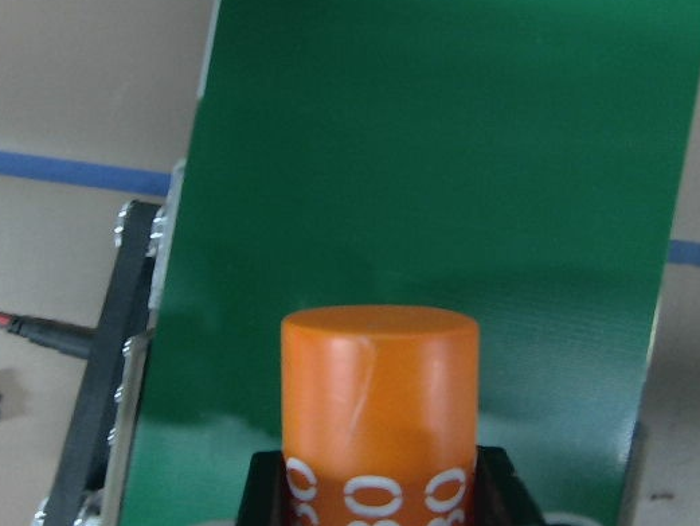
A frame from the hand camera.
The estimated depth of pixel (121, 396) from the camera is 19.0 cm.
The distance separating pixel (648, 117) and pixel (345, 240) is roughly 9.6 cm.
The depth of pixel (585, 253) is 18.7 cm.
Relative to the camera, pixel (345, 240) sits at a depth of 18.7 cm.
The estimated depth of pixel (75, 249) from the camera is 25.9 cm.
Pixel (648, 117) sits 18.6 cm from the camera.
